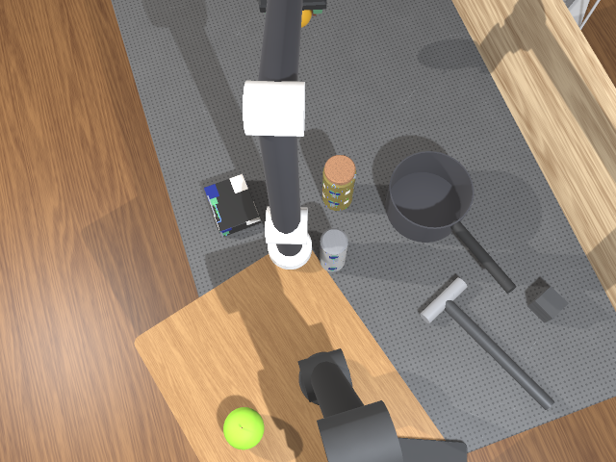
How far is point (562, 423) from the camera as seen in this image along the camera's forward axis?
196.1 centimetres

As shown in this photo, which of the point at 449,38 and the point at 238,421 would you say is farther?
the point at 449,38

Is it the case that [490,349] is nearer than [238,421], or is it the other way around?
[238,421]

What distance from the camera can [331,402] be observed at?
81.3cm

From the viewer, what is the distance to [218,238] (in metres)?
1.278

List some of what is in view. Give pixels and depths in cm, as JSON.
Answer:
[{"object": "jar", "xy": [339, 182], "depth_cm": 115.4}, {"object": "can", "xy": [333, 249], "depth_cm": 112.5}]

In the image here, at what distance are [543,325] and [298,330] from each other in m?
0.494

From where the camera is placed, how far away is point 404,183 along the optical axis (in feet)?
4.298

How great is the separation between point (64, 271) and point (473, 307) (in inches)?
60.00

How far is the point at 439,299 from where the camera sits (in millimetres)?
1203

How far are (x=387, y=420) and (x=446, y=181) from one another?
0.736 metres

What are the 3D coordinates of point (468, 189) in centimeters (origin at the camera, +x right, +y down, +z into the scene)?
(33.0, -8.6, 123.2)

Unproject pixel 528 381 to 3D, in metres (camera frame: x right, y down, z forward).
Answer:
(0.424, 0.289, 1.149)

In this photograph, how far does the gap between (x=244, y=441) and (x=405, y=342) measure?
14.46 inches

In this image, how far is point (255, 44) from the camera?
1.437 metres

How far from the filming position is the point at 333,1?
147.6 centimetres

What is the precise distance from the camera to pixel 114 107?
2368 mm

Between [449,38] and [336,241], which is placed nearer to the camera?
[336,241]
